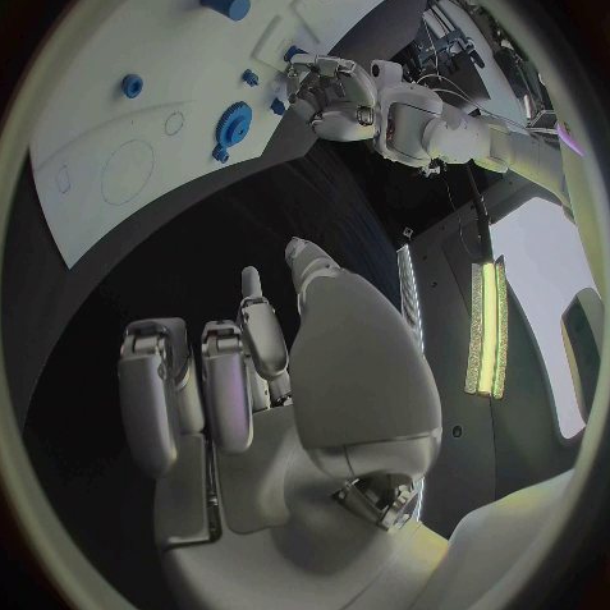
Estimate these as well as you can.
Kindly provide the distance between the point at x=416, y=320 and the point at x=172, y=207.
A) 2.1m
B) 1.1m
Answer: A
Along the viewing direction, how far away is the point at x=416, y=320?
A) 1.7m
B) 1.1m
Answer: A
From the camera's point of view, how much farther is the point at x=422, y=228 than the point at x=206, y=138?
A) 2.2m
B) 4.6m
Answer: A
